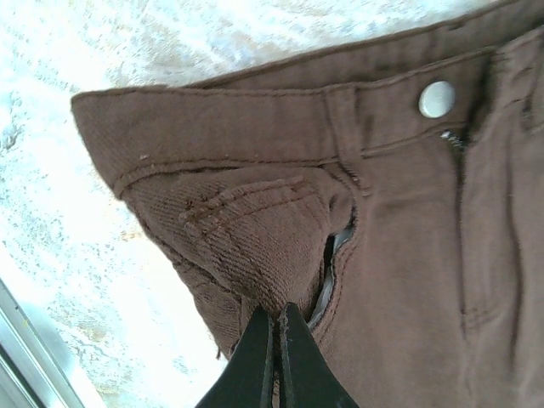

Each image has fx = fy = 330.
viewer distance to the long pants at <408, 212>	18.5 cm
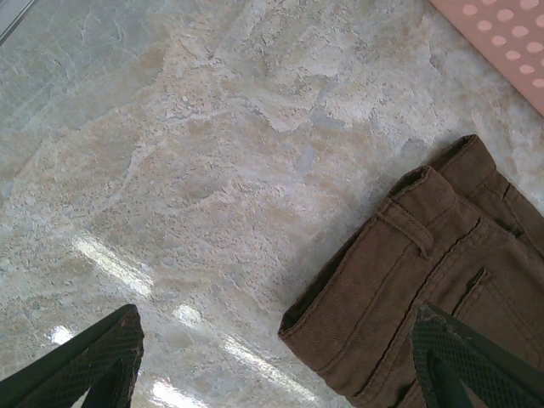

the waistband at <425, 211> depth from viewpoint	21.3 cm
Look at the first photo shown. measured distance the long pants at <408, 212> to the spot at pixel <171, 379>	16.3 cm
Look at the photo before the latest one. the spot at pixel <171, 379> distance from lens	18.8 cm
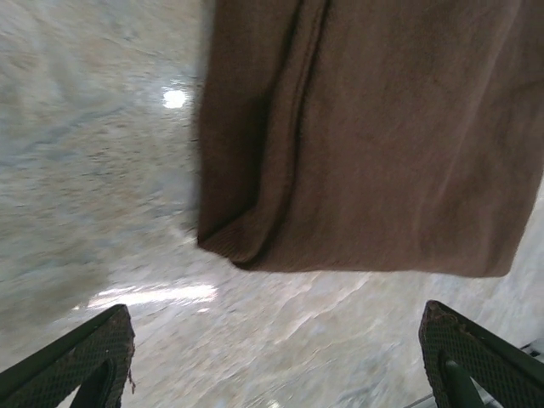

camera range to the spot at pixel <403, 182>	16.8 cm
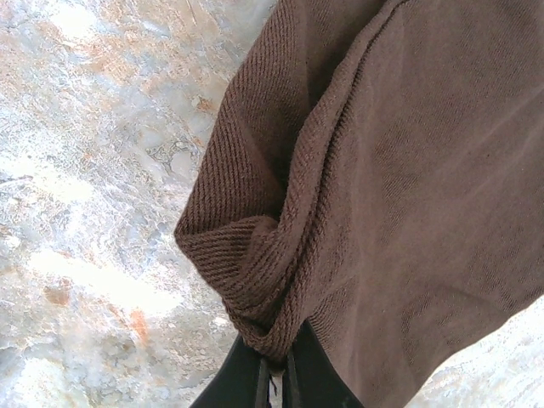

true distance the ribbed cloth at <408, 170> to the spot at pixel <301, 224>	11.3 cm
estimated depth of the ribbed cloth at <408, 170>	18.4 cm
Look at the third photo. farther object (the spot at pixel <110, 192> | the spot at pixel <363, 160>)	the spot at pixel <363, 160>
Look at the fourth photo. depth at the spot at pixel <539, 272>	23.6 cm
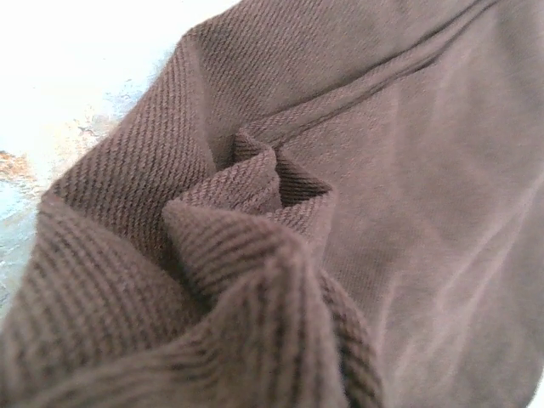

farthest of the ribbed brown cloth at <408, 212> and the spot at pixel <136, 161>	the ribbed brown cloth at <408, 212>
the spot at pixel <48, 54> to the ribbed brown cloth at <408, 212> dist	14.8 cm
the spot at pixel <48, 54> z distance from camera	7.3 cm
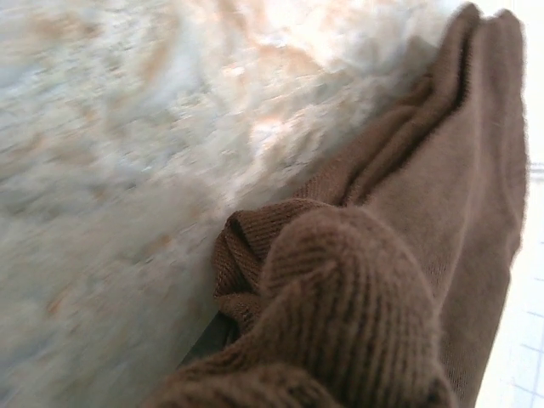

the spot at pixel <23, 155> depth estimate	6.5 cm
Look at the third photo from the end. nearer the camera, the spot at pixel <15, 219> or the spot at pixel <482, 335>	the spot at pixel <15, 219>
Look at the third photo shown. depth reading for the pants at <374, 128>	14.6 cm
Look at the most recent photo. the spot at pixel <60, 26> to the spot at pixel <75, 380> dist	7.7 cm
